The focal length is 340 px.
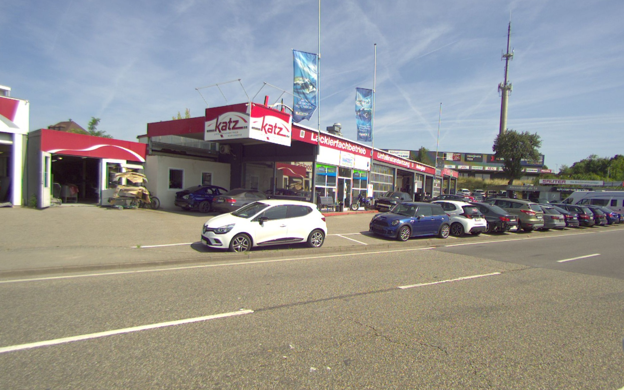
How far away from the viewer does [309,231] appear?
434 inches

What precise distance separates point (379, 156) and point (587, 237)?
14849 millimetres

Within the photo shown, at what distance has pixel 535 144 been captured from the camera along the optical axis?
79145 millimetres

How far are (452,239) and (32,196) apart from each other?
1855cm

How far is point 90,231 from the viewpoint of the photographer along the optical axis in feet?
36.9

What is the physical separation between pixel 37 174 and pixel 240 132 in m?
9.47

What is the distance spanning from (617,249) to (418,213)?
6.48 m

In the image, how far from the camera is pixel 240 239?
963 centimetres

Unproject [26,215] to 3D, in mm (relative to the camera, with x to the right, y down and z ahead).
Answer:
(-11010, 753, 13051)

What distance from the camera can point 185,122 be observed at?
17.4m

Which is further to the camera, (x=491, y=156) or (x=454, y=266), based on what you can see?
(x=491, y=156)

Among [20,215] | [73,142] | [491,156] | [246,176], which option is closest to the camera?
[20,215]

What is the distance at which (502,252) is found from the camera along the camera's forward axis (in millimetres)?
10741

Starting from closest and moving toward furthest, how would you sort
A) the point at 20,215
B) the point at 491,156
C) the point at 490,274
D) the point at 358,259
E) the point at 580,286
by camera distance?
the point at 580,286 → the point at 490,274 → the point at 358,259 → the point at 20,215 → the point at 491,156

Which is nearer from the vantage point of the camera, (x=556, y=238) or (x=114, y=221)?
(x=114, y=221)

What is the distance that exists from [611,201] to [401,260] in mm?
33084

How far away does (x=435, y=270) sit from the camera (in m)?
7.88

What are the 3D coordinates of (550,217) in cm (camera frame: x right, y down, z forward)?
(1331, 122, 1934)

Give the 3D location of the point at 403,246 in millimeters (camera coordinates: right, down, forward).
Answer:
(3137, 1684, 11763)

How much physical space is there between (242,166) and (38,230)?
532 inches

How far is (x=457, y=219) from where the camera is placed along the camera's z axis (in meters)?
15.6

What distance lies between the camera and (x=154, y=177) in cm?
1884

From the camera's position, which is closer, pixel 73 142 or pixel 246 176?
pixel 73 142
